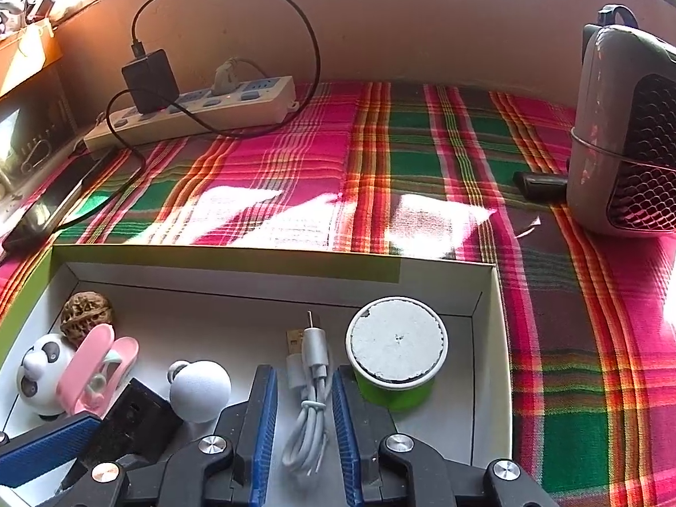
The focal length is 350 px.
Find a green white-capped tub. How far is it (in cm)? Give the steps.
Location: (396, 357)
Edges: (347, 328), (438, 373)
Size in pixels = √((438 - 347)² + (373 - 328)²) = 102 px
True size ≈ 3.3 cm
Depth = focal length · true size / size in pixels = 350 · 3.3 / 102 = 11.3 cm
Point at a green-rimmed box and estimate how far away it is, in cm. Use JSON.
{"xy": [495, 363], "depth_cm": 10.6}
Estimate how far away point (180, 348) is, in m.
0.162
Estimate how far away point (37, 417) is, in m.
0.145
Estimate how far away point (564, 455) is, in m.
0.101
